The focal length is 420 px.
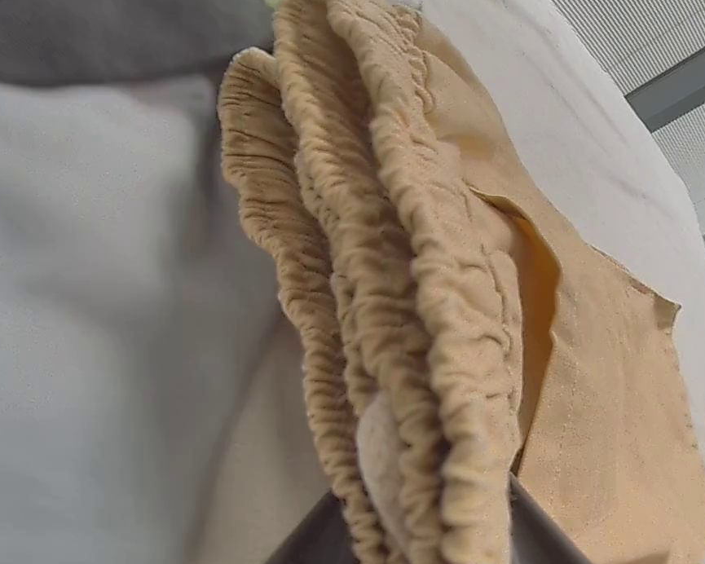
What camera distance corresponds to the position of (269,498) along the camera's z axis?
12.0 centimetres

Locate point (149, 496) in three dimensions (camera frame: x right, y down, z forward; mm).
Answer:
(-50, 52, 94)

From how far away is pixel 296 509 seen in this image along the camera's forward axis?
0.404ft

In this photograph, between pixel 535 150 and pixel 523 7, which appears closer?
pixel 535 150

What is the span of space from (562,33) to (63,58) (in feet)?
3.085

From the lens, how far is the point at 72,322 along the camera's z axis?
0.292 feet

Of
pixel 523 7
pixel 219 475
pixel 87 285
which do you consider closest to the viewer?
pixel 87 285

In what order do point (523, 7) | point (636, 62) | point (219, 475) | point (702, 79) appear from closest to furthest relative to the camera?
point (219, 475)
point (523, 7)
point (702, 79)
point (636, 62)

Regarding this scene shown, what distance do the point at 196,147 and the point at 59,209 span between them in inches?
1.68

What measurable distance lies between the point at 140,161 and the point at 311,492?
0.108 meters

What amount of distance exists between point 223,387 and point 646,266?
498 mm

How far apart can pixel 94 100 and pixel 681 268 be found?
807 mm

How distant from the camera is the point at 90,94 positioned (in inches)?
3.74

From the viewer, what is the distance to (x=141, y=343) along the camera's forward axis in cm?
10.1

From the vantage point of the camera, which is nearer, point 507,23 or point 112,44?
point 112,44

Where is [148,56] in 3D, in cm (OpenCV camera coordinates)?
(-6.0, -6.2, 10.6)

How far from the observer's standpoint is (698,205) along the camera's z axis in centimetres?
133.5

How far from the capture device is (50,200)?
3.39 inches

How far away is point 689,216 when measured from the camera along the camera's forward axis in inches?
38.69

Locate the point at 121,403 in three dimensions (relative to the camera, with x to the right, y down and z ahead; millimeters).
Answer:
(-55, 29, 95)

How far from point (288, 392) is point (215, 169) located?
0.238ft

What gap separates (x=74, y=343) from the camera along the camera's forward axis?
89 mm
